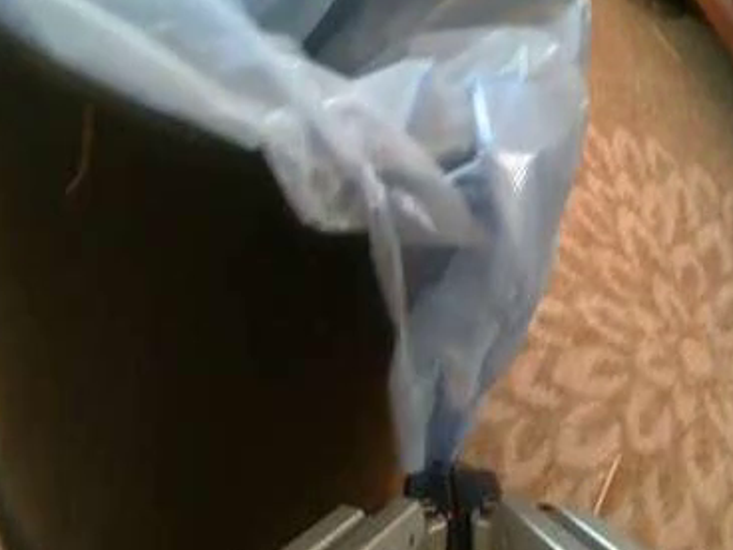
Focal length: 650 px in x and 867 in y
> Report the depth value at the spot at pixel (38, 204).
Estimated at 0.169m.
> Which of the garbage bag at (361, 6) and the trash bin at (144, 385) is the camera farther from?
I'd go with the garbage bag.
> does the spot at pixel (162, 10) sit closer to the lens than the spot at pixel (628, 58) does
yep
